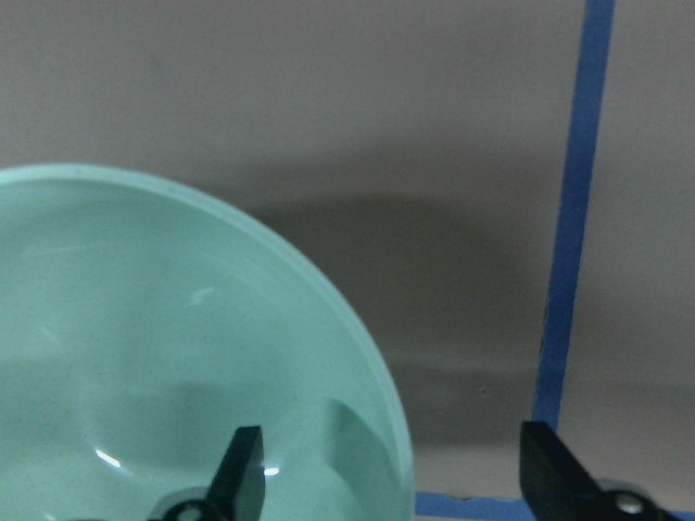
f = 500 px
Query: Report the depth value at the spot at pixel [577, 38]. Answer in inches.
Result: About 6.5 in.
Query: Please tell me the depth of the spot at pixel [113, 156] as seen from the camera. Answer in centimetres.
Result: About 17.4 cm.
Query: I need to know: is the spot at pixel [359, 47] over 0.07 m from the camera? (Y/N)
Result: Y.
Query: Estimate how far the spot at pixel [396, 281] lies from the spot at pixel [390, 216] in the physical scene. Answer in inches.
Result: About 0.9 in.
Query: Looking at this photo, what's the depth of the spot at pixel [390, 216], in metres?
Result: About 0.175 m.
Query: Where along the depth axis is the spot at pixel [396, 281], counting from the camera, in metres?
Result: About 0.177 m.
